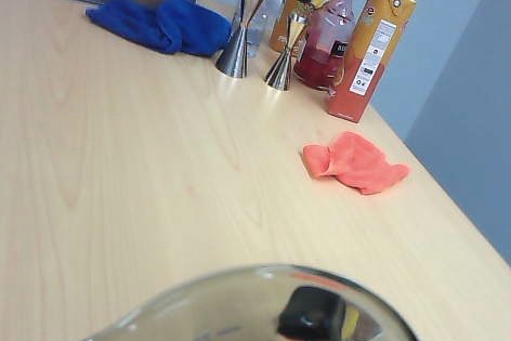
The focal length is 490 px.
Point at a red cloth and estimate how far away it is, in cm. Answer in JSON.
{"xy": [351, 158], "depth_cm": 75.7}
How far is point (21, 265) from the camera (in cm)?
41.2
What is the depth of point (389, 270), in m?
0.606
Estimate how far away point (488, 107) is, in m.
2.159
